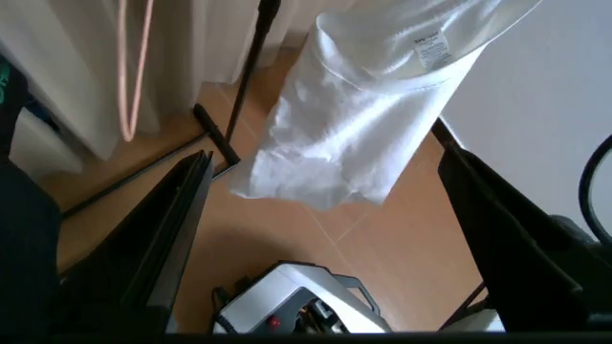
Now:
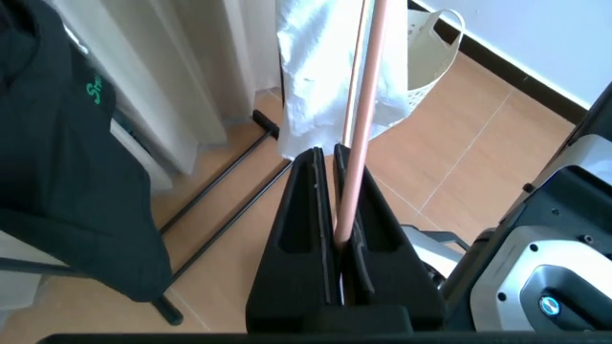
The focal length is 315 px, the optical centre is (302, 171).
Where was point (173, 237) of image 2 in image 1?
[74, 226]
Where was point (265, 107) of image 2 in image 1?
[209, 104]
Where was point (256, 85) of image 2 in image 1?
[205, 78]
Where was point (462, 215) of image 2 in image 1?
[371, 254]
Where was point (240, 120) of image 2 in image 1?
[178, 111]
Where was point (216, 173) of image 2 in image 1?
[138, 165]
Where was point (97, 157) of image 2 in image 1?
out of view
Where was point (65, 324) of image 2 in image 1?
out of view
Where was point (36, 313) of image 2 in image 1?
out of view
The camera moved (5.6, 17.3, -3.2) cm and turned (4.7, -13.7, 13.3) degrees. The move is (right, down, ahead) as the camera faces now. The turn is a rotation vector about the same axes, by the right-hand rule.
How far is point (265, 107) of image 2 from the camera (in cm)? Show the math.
Match in image 1: (209, 104)
Lens distortion: small
With the camera's turn undone = (209, 104) rotated by (-4.7, 13.7, -13.3) degrees = (278, 146)
Shift in y = 146 - 107 = 39 px
Pixels from centre = 146 - 171 = -25 px
Depth = (focal length · move down - pixels from centre · move ahead) / shift = (315 · 17.3 - (-25) · (-3.2)) / 39 = (5449.5 - 80) / 39 = 5369.5 / 39 = 137.7 cm
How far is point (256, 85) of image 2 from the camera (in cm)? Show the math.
Match in image 1: (205, 78)
Lens distortion: small
With the camera's turn undone = (205, 78) rotated by (-4.7, 13.7, -13.3) degrees = (269, 124)
Shift in y = 124 - 85 = 39 px
Pixels from centre = 124 - 171 = -47 px
Depth = (focal length · move down - pixels from centre · move ahead) / shift = (315 · 17.3 - (-47) · (-3.2)) / 39 = (5449.5 - 150.4) / 39 = 5299.1 / 39 = 135.9 cm
